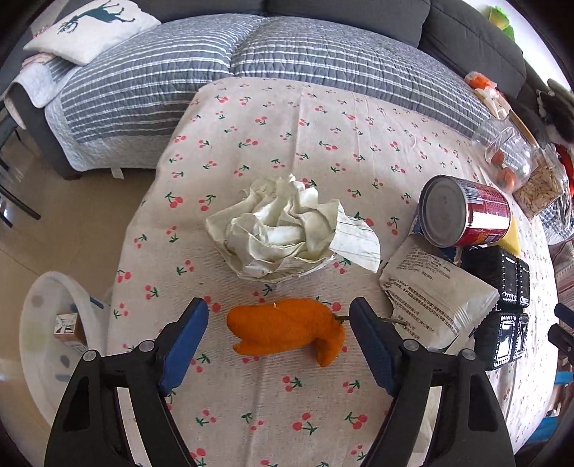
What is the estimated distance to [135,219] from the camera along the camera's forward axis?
0.157m

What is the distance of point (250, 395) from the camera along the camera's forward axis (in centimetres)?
10.8

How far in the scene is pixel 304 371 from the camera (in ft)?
0.387

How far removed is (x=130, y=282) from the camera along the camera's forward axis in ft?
0.444

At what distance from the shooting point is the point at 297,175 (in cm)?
17.9

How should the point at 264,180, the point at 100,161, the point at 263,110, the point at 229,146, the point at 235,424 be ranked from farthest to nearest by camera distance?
the point at 100,161 → the point at 263,110 → the point at 229,146 → the point at 264,180 → the point at 235,424

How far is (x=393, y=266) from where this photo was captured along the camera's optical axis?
0.496 ft

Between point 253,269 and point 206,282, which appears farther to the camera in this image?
point 206,282

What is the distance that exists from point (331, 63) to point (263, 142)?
217mm

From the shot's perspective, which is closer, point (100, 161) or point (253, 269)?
point (253, 269)

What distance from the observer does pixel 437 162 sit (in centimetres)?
21.8

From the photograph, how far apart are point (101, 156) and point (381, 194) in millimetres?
627

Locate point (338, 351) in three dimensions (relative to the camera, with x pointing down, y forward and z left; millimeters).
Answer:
(64, 116, -35)

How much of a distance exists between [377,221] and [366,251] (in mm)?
75

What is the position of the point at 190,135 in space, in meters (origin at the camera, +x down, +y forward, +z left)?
(-0.112, 0.197, 0.094)

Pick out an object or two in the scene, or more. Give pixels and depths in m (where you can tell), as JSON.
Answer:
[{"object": "orange peel", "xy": [287, 330], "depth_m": 0.107}, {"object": "crumpled paper wad", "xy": [280, 234], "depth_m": 0.104}, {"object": "red can", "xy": [466, 212], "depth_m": 0.098}, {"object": "silver wrapper", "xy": [434, 291], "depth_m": 0.118}, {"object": "tiled floor", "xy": [53, 215]}, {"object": "white trash bin", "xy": [39, 323]}]

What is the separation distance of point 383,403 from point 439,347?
0.175 ft

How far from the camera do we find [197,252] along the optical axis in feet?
0.482
